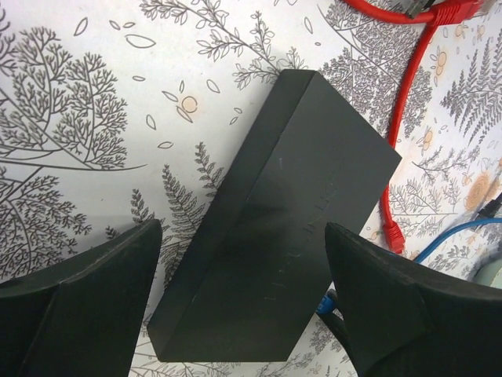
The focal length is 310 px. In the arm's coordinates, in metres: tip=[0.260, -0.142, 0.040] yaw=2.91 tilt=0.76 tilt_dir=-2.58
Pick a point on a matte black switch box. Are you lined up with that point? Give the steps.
Matte black switch box: at (311, 166)
Going straight down, the gripper lands at: (242, 228)
Offset right in the image ≈ 0.041 m
Offset up in the image ≈ 0.025 m
Image right, in the arm's axes = (cos(yaw), sin(yaw)) = (cos(2.91), sin(2.91)) = (-0.973, 0.230)
Image up, in the arm's axes = (-sin(yaw), cos(yaw)) = (-0.230, -0.973)
Move = offset right × image right + offset up × image up = 0.041 × (-0.973, 0.230) + 0.025 × (-0.230, -0.973) = (-0.046, -0.015) m
Target = tip + move = (0.260, -0.142) + (-0.046, -0.015) = (0.214, -0.157) m
Distance to move = √((-0.046)² + (-0.015)²) = 0.048 m
Lined up (within 0.02 m)? 0.048 ≥ 0.02, so no
